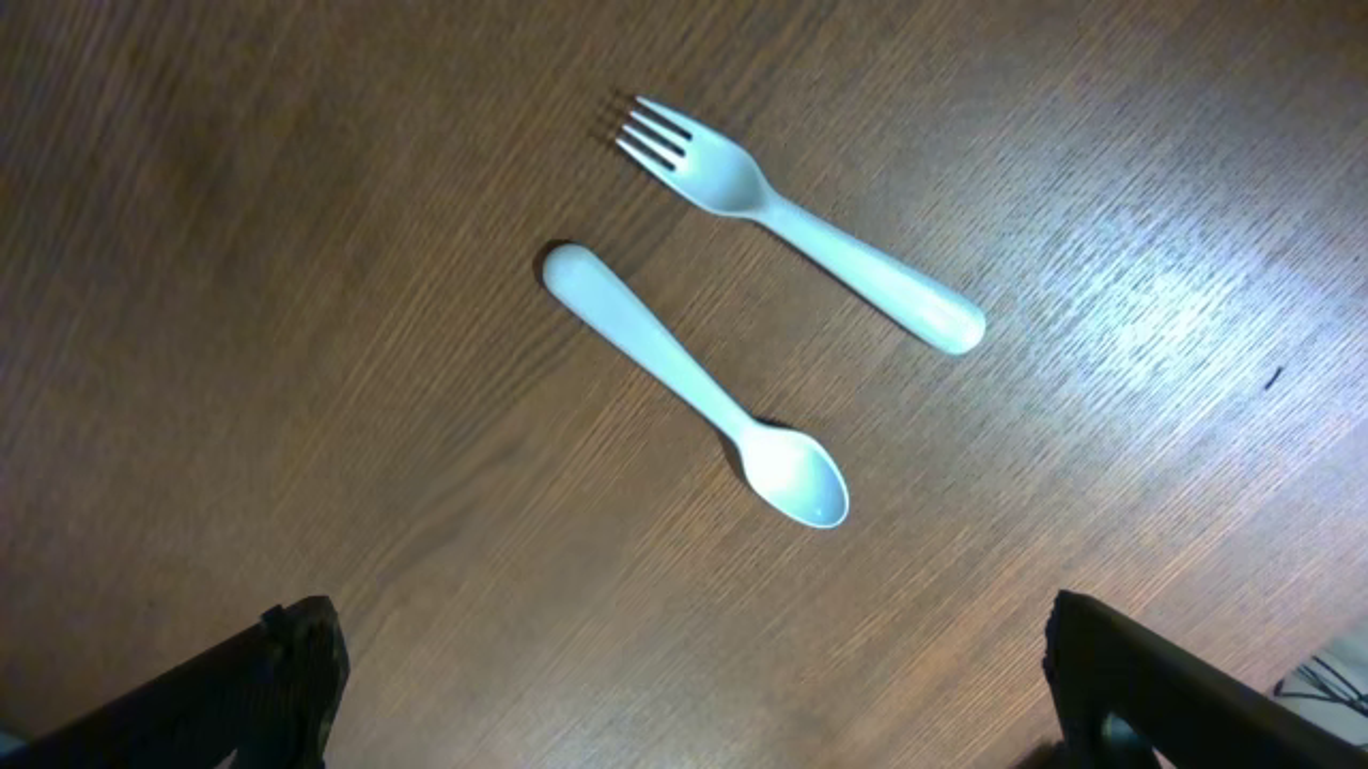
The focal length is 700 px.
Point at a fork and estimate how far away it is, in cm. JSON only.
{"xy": [680, 150], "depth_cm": 25.0}
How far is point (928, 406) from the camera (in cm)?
29.1
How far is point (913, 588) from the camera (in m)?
0.321
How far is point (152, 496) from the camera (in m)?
0.299
